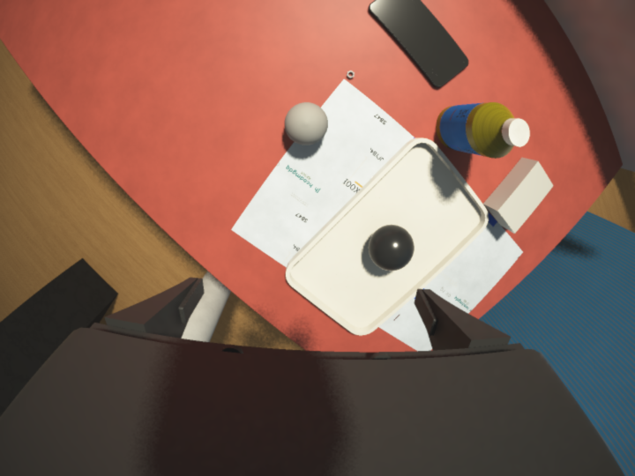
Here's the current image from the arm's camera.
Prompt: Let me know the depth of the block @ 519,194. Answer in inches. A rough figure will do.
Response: 16 inches

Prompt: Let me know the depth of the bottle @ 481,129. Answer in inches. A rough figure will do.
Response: 12 inches

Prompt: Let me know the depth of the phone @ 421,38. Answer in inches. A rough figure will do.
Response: 14 inches

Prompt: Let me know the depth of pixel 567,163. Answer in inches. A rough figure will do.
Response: 17 inches

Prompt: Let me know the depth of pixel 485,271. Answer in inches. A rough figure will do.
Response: 20 inches

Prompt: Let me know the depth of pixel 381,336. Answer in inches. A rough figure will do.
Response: 21 inches

